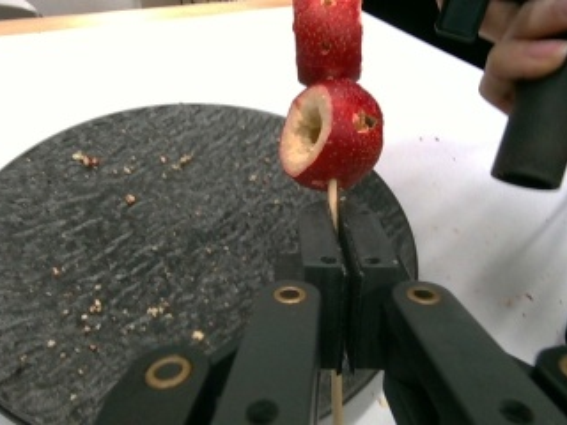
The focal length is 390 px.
more distant of the plate @ x=96, y=266 / the point at x=302, y=333: The plate @ x=96, y=266.
farther object (the point at x=84, y=227 | the point at x=410, y=112): The point at x=410, y=112.
the point at x=20, y=360 depth value: 0.133 meters.
front-most of the point at x=146, y=339, the point at x=261, y=38: The point at x=146, y=339.
the point at x=61, y=177 camera distance: 0.203 meters.
